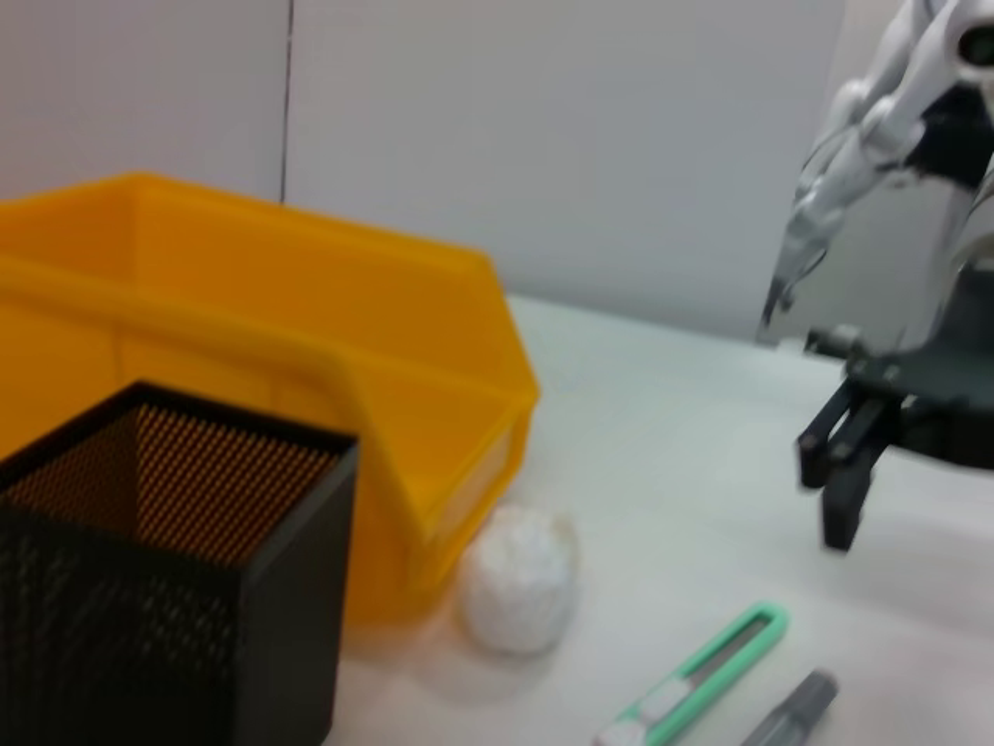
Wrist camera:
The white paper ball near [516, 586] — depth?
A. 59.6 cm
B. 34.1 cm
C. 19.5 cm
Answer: B. 34.1 cm
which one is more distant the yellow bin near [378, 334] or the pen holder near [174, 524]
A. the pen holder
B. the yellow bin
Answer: B. the yellow bin
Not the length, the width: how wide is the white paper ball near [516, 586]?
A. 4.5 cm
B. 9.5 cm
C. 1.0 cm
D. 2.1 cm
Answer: A. 4.5 cm
